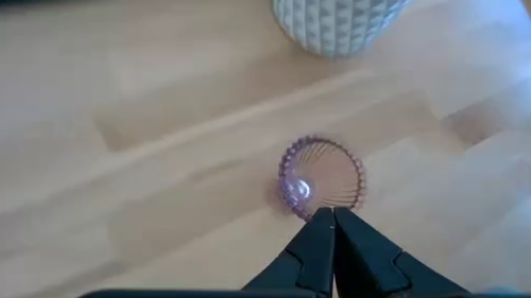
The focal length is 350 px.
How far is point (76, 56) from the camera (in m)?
0.291
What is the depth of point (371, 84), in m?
0.394
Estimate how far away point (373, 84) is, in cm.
39.5
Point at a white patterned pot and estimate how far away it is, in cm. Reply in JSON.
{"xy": [339, 4], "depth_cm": 30.0}
